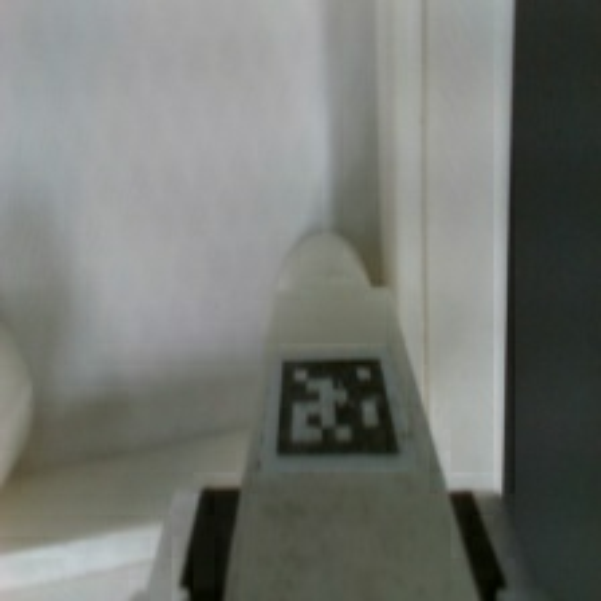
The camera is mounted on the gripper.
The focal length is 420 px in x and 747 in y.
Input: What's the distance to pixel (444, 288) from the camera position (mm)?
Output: It's 109mm away.
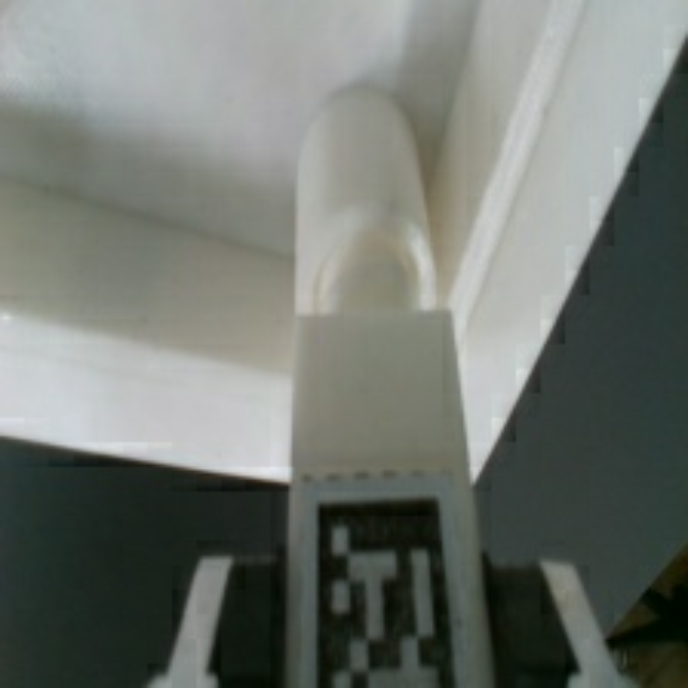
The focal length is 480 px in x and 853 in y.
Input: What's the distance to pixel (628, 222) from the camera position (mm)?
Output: It's 147mm away.
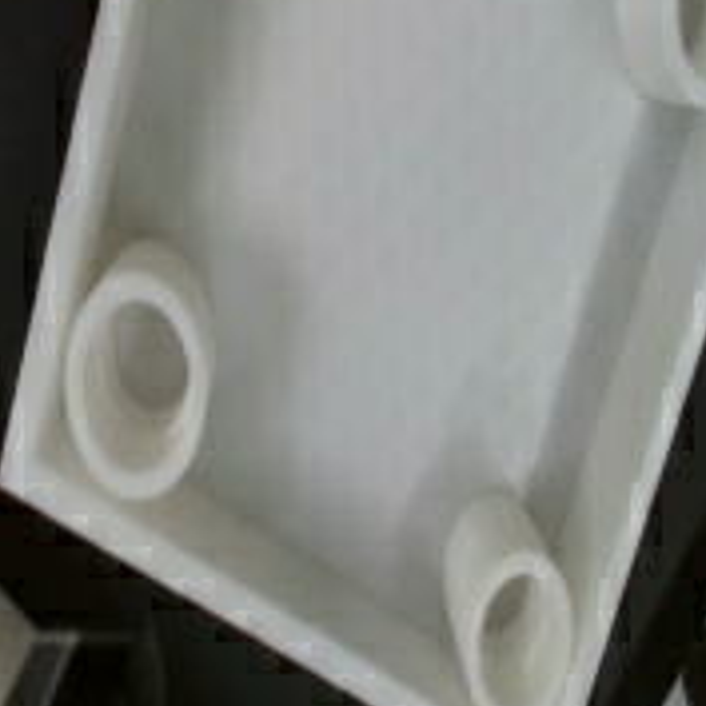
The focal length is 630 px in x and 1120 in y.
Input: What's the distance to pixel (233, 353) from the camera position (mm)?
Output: It's 186mm away.
